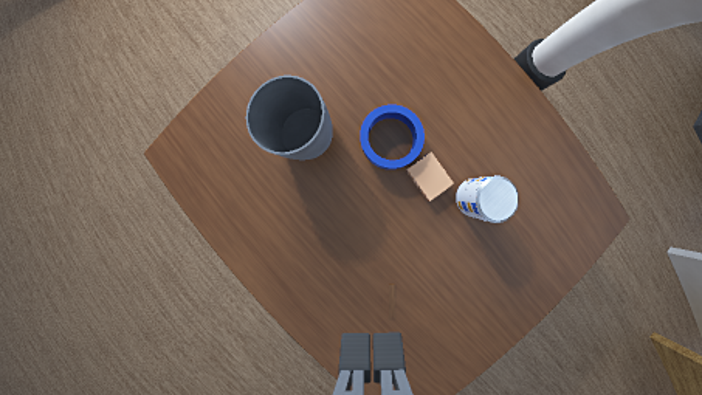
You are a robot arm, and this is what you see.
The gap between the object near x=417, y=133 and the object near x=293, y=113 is 4.4 centimetres.
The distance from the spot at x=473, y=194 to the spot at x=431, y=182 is 9.2 centimetres.
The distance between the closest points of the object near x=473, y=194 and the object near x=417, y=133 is 9.1 centimetres.
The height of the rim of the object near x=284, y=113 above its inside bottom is 15.3 centimetres.
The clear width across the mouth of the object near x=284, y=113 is 9.8 centimetres.
